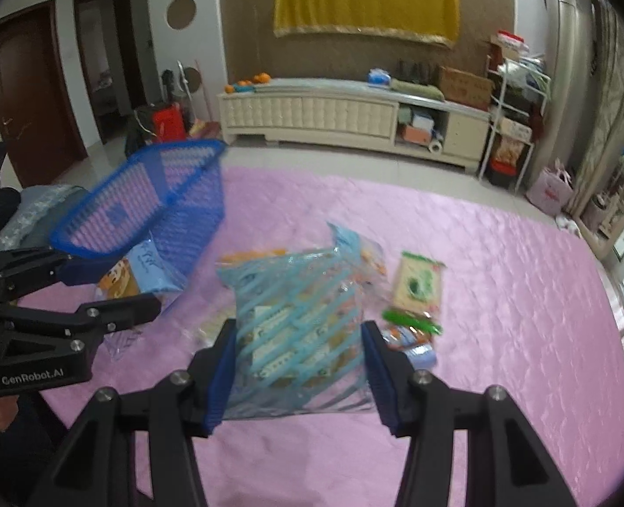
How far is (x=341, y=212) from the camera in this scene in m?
0.444

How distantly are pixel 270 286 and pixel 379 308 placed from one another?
0.731ft

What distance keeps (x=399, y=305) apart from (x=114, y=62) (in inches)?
167.13

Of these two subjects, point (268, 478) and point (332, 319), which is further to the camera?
point (268, 478)

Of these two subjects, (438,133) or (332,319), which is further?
(438,133)

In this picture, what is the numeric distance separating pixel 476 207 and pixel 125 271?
56.1cm

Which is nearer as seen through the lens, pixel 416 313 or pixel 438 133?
pixel 416 313

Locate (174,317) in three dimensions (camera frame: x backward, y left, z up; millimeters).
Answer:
(-297, 170, -79)

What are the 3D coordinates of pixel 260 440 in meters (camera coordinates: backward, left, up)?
(-0.203, 0.046, -0.174)

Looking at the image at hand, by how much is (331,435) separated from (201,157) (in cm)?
42.0

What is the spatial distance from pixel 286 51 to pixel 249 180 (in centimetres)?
158.9

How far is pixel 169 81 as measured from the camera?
1.595m

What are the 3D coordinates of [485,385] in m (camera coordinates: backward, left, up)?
(-0.229, -0.197, -0.147)

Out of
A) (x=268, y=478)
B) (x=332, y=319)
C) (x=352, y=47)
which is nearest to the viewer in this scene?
(x=332, y=319)

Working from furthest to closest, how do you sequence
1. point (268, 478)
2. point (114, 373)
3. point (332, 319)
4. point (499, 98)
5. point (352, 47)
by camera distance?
1. point (352, 47)
2. point (499, 98)
3. point (114, 373)
4. point (268, 478)
5. point (332, 319)

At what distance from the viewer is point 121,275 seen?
0.138 m

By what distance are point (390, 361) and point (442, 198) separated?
0.479 meters

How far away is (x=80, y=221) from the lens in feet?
0.884

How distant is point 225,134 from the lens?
1.681 m

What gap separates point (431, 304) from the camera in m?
0.278

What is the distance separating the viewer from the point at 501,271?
1.137ft

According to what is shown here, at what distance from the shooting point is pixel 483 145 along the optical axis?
1.316 meters

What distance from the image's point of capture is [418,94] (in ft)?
4.128
